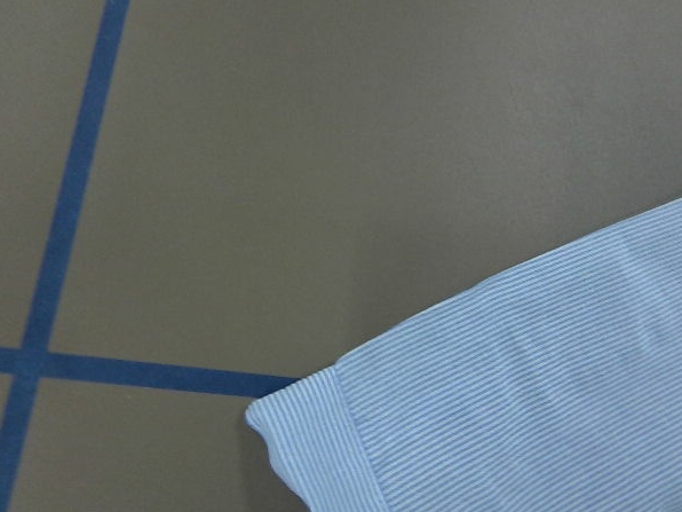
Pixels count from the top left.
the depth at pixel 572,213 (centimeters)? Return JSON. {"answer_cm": 27.8}
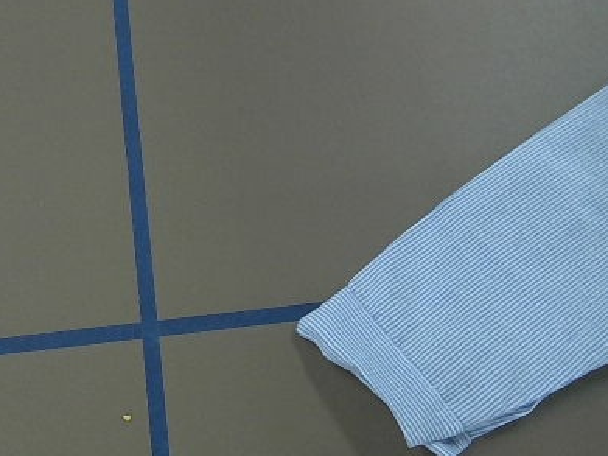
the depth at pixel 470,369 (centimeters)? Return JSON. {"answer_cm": 43.1}
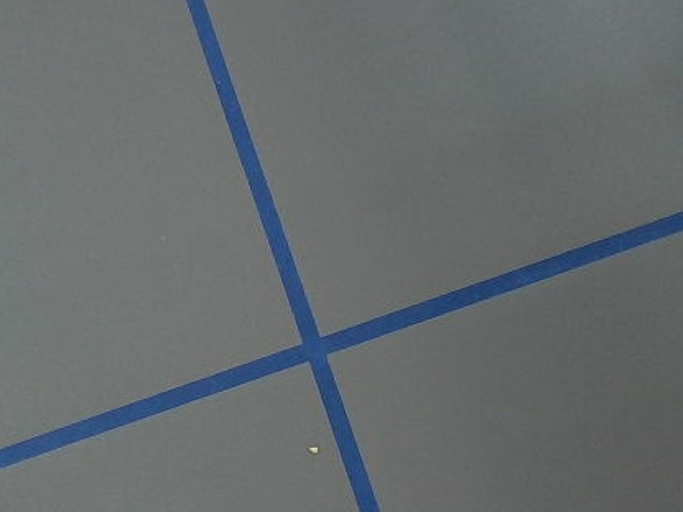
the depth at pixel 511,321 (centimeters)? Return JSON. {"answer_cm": 41.4}
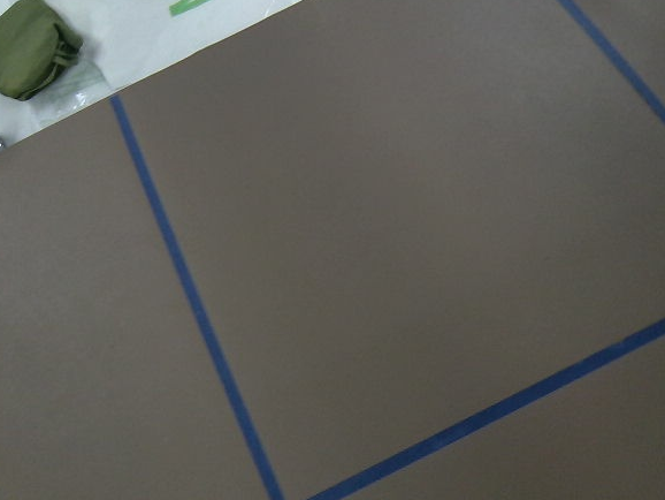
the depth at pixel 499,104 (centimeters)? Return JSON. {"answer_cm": 44.2}
